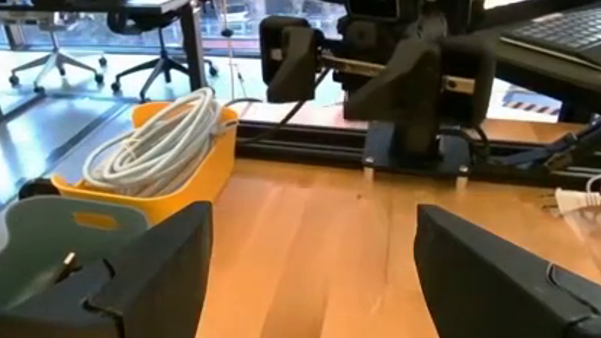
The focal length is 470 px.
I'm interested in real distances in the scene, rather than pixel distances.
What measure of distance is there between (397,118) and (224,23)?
274.0cm

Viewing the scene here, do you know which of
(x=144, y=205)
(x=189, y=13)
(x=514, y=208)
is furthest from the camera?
(x=189, y=13)

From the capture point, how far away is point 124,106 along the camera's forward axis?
110.10 inches

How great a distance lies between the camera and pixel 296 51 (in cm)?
35.6

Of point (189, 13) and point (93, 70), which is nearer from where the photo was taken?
point (189, 13)

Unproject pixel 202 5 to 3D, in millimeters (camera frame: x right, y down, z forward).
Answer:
(-439, -733, 2032)

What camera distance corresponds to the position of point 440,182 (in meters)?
0.573

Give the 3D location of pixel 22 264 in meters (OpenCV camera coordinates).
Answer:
(-0.254, 0.088, 0.415)

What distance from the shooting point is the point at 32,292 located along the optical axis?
0.416 metres

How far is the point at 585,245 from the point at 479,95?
24.3 centimetres

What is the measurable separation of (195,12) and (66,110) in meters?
1.261

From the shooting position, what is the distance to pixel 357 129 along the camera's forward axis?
64.8 centimetres

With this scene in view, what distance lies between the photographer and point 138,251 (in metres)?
0.077

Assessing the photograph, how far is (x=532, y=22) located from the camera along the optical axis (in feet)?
2.656

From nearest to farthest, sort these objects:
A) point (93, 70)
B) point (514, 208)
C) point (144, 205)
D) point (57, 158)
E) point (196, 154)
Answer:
point (144, 205) → point (196, 154) → point (514, 208) → point (57, 158) → point (93, 70)

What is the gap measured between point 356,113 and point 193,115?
22.5 cm

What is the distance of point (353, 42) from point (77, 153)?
2.295 m

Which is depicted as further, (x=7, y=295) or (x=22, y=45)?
(x=22, y=45)

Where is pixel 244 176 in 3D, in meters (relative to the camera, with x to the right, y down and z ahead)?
(-0.071, 0.009, 0.591)

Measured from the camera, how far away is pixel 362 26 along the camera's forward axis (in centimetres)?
36.7

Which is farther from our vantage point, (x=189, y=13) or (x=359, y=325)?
(x=189, y=13)

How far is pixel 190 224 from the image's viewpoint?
9.0 centimetres

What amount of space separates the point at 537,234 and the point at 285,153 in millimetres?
298
